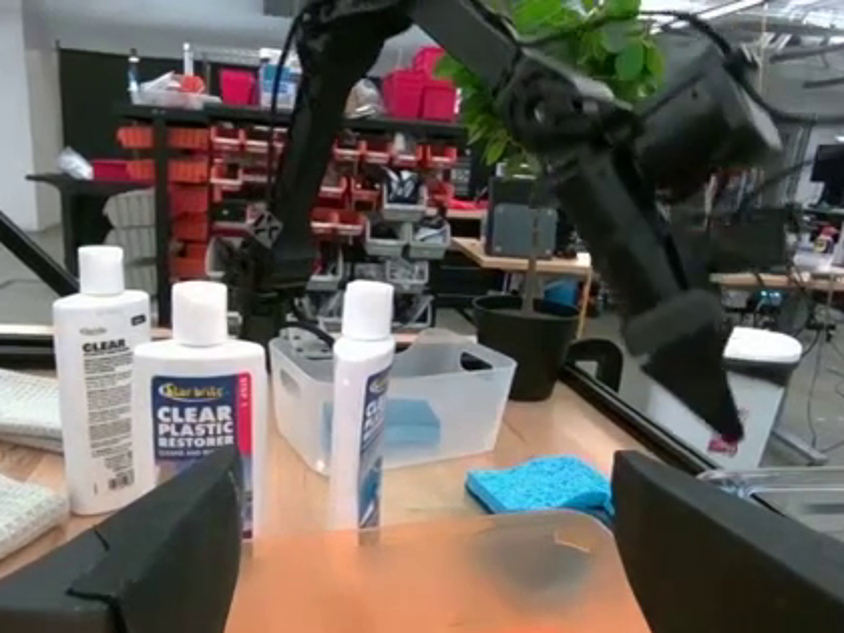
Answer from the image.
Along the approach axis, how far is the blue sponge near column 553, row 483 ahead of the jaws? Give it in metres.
About 0.339 m
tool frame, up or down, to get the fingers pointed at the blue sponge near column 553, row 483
Down
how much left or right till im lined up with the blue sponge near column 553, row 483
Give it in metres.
Right by 0.129 m
